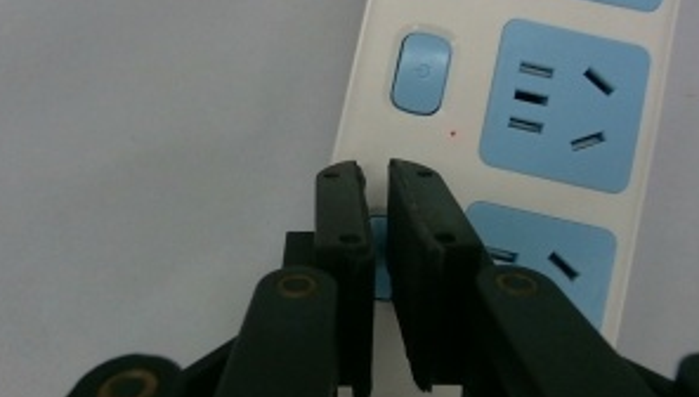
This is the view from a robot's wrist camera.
- distance camera to the spot at (608, 211) (m): 0.116
- the spot at (551, 83) z distance from camera (m): 0.115
- small blue switch (x, y): (421, 72)
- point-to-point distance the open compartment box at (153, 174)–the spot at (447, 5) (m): Can't see any open compartment box.
